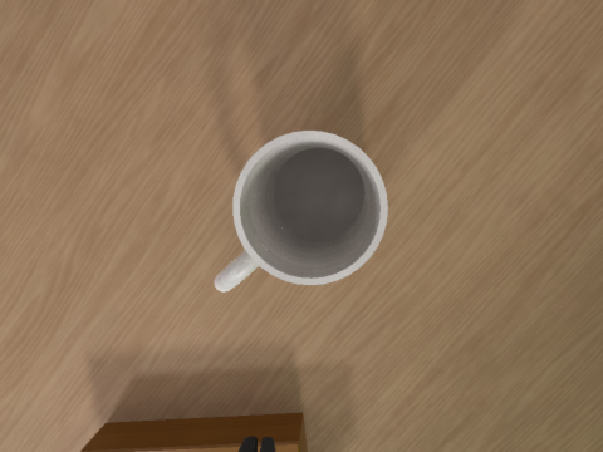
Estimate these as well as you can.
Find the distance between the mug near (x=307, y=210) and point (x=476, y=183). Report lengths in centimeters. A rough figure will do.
~11 cm

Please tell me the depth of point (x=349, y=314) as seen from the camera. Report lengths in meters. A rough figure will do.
~0.29 m

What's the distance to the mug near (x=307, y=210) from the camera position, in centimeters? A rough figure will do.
~28 cm

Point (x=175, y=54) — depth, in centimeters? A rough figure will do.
~27 cm

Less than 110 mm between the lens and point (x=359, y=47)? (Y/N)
N

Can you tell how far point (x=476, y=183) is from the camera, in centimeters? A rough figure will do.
~27 cm

